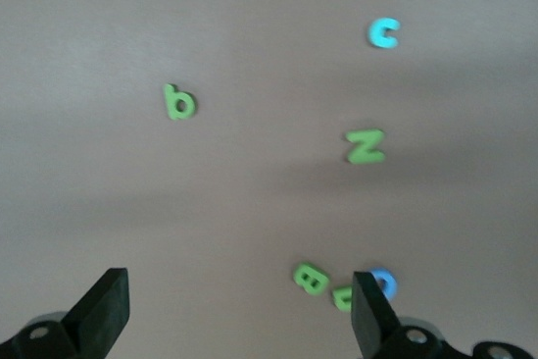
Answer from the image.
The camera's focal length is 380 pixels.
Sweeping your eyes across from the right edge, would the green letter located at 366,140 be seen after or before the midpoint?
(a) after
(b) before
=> (b) before
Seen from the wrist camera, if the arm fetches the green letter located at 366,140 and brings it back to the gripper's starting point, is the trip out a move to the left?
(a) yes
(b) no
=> (b) no
